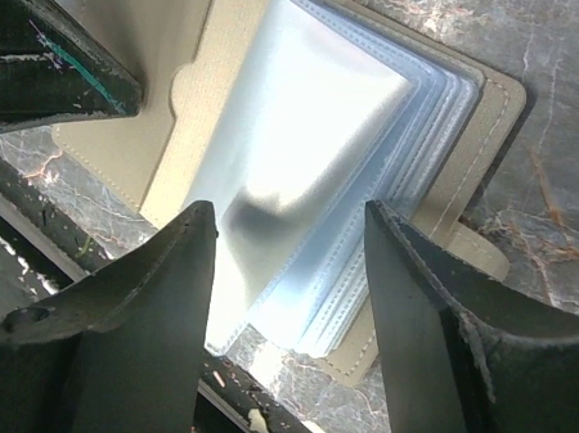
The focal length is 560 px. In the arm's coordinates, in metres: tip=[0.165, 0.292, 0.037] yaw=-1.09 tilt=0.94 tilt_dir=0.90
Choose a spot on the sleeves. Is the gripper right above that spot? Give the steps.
Sleeves: pixel (317, 127)
Going straight down, the gripper lands at: (317, 204)
Offset right in the image ~ 0.003 m
Offset up in the image ~ 0.022 m
Image right, in the arm's axes = (cos(yaw), sin(yaw)) = (cos(-1.09), sin(-1.09)) = (0.462, -0.887)
Image up, in the arm's axes = (-sin(yaw), cos(yaw)) = (0.887, 0.462)
Move = offset right * image right + offset up * image up = 0.003 * (0.462, -0.887) + 0.022 * (0.887, 0.462) = (0.021, 0.008) m
New position = tip + move = (0.165, 0.292) + (0.021, 0.008) = (0.186, 0.300) m
Length of the move = sqrt(0.021**2 + 0.008**2) = 0.022 m
Lined up (within 0.02 m)? 0.022 >= 0.02, so no
